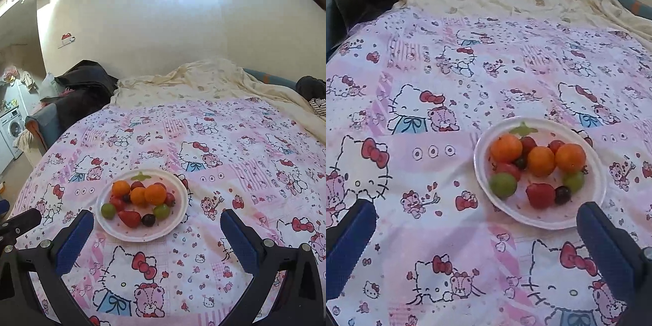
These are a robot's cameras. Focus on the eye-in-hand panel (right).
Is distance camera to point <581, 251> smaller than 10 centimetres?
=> no
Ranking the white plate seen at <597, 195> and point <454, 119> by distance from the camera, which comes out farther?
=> point <454, 119>
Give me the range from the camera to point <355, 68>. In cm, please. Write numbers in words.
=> thirty-seven centimetres
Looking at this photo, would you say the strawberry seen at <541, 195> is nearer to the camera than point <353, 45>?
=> yes
